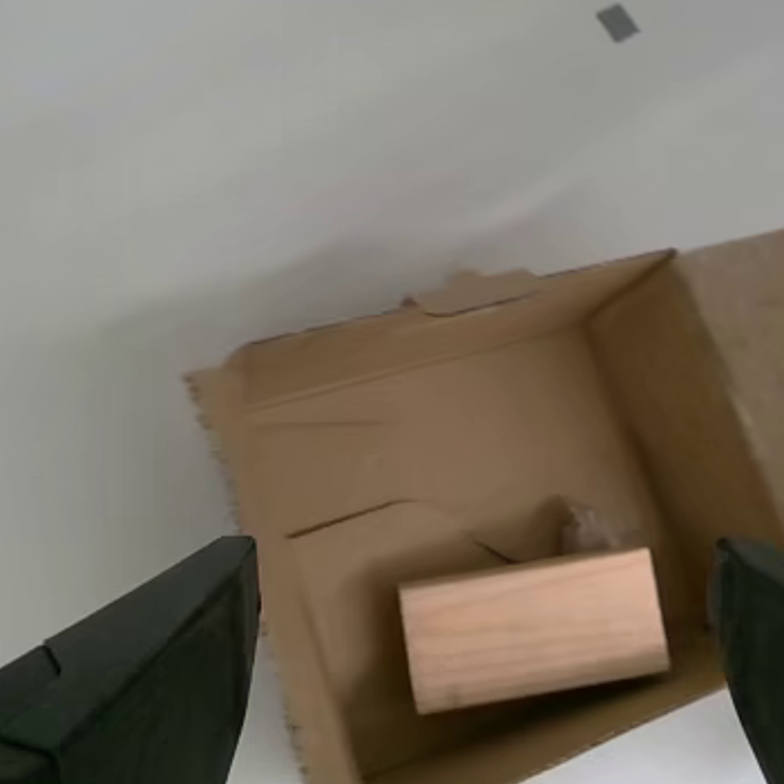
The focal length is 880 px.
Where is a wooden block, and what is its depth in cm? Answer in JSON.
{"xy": [572, 622], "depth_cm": 41.9}
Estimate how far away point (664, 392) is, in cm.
46.7
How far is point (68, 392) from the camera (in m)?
0.44
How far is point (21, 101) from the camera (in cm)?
47.0
